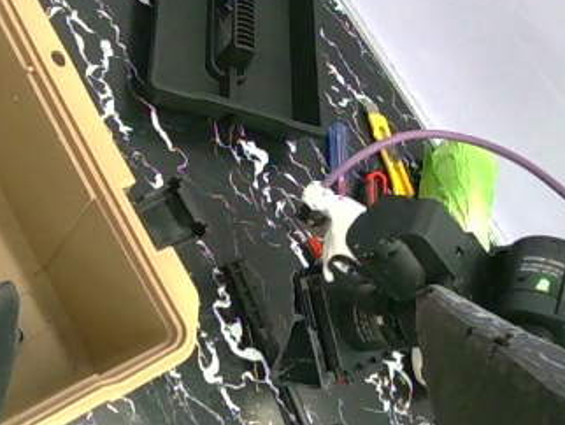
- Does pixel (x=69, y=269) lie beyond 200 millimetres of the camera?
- yes
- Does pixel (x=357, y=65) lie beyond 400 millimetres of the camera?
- yes
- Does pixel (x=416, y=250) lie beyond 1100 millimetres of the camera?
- no
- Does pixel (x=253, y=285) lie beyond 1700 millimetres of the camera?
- no
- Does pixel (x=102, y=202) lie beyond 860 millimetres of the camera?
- no
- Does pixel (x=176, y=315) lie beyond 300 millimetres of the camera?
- yes
